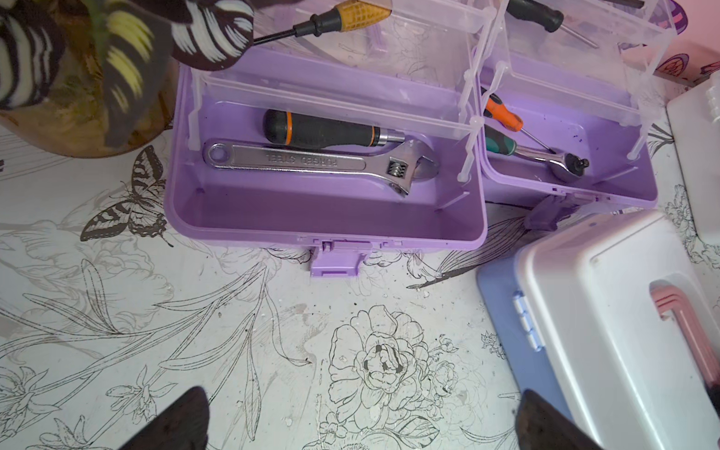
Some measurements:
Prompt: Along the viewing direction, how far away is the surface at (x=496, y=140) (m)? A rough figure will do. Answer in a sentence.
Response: Seen from the camera, the surface at (x=496, y=140) lies at a depth of 0.39 m.

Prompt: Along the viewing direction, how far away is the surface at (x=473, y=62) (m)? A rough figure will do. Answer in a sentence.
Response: Seen from the camera, the surface at (x=473, y=62) lies at a depth of 0.30 m.

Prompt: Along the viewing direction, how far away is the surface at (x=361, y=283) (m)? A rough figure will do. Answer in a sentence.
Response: Seen from the camera, the surface at (x=361, y=283) lies at a depth of 0.32 m.

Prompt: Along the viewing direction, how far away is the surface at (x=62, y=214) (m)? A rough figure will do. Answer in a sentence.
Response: Seen from the camera, the surface at (x=62, y=214) lies at a depth of 0.26 m.

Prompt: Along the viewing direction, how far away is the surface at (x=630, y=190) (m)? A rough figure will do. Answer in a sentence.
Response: Seen from the camera, the surface at (x=630, y=190) lies at a depth of 0.41 m.

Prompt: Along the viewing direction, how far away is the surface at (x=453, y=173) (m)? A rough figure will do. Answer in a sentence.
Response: Seen from the camera, the surface at (x=453, y=173) lies at a depth of 0.33 m.

